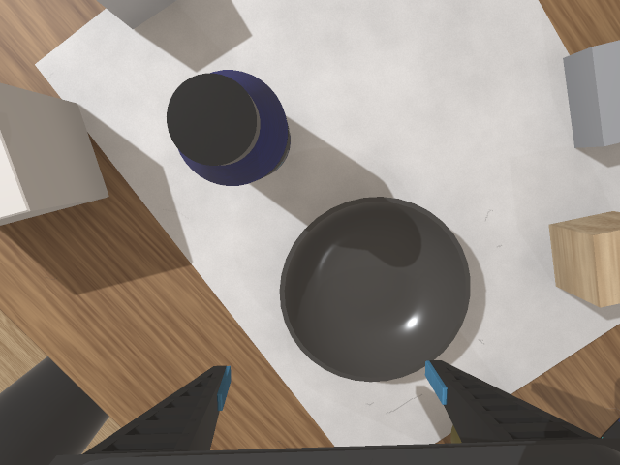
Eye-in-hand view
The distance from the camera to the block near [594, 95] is 9.9 in.
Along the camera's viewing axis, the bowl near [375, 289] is 11.3 in out.
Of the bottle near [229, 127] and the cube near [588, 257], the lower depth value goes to the bottle.
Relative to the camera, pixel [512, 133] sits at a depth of 10.9 in.
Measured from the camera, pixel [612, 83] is 9.8 in away.
